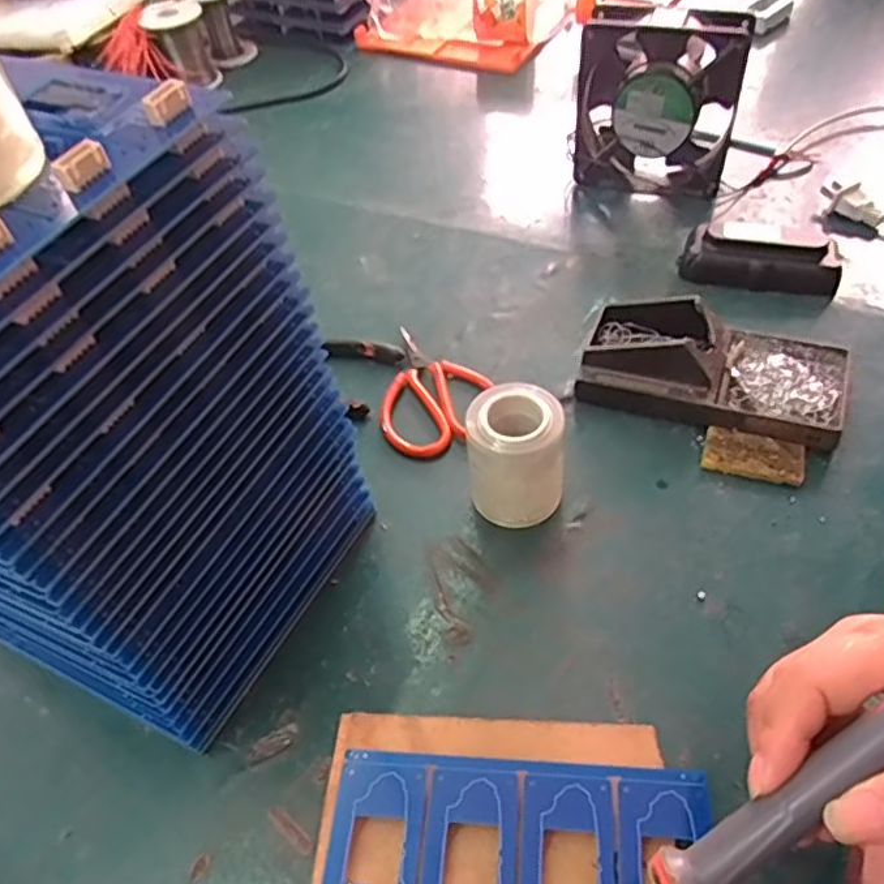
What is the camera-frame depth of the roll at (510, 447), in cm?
40.0
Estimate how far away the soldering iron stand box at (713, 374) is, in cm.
45.8
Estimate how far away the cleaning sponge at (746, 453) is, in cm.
43.4
